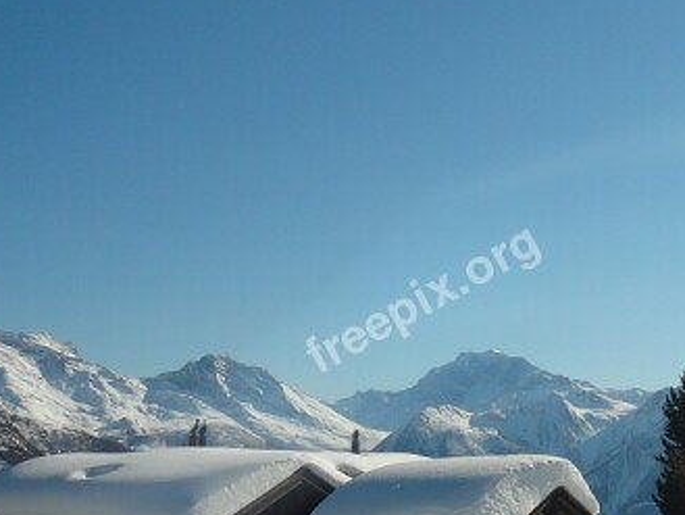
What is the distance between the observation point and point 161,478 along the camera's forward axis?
82.3 feet

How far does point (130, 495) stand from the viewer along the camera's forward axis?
81.1ft

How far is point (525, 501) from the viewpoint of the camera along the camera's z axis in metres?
22.1

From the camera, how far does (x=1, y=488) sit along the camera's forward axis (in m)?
28.0

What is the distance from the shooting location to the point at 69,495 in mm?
25942

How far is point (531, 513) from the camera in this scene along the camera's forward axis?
22499 mm

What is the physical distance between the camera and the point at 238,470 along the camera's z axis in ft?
79.9
